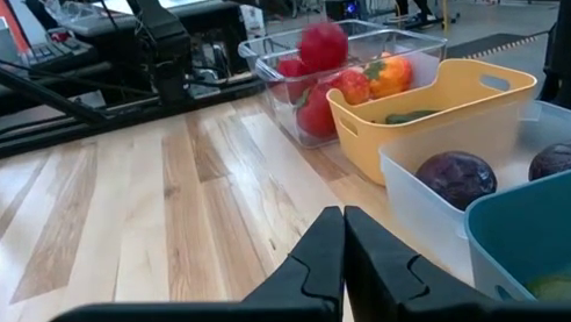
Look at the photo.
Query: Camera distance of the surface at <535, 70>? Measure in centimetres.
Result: I'd estimate 297.9 cm.
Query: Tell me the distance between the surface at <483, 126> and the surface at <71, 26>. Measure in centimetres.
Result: Roughly 103.1 cm.
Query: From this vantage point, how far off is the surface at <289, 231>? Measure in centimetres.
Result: Roughly 35.4 cm.
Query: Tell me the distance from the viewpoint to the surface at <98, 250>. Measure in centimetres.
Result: Estimated at 38.0 cm.
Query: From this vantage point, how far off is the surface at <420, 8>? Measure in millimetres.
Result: It's roughly 5272 mm from the lens.
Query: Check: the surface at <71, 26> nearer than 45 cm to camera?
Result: no
